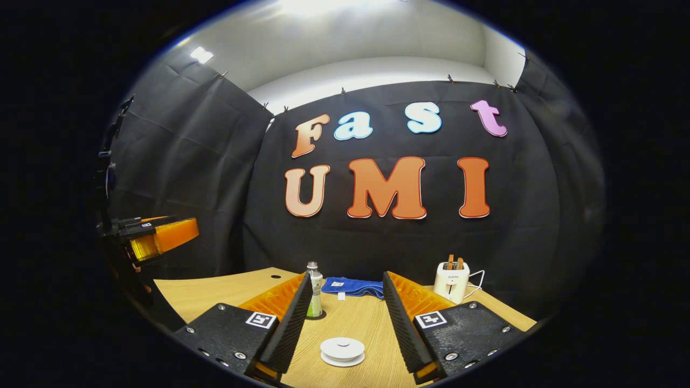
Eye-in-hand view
Find the distance between the spot at pixel (233, 131) and the white toaster at (452, 281). Use m.
=> 1.535
Find the distance between the white toaster at (452, 281) and the camera. Use m.
=> 0.415
The blue cloth at (351, 286) — depth? Use m.
=> 0.681
Work out how far the spot at pixel (312, 158) is from the camera's viewpoint. Use m.
=> 0.975
How far away does the spot at pixel (310, 95) sit from the point where this was shot? Use m.
=> 1.281
